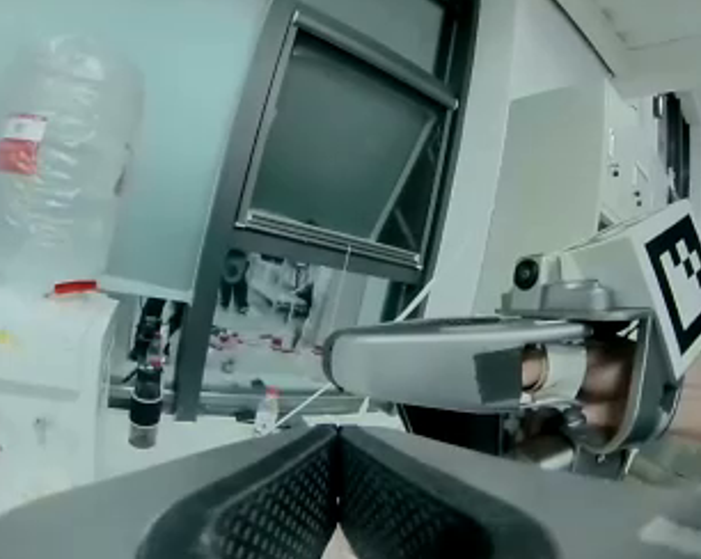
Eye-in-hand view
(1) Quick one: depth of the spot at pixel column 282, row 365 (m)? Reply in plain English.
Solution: The distance between the camera and the spot at pixel column 282, row 365 comes out to 1.704 metres.
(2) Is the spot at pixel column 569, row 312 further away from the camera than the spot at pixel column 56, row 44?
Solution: nope
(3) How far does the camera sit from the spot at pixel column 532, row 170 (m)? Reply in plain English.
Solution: The spot at pixel column 532, row 170 sits 1.177 metres from the camera.
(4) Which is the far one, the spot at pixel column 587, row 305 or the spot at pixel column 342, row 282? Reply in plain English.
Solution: Between the spot at pixel column 587, row 305 and the spot at pixel column 342, row 282, the object deeper in the scene is the spot at pixel column 342, row 282.
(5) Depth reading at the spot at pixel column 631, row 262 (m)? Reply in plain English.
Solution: The camera is separated from the spot at pixel column 631, row 262 by 0.126 metres.
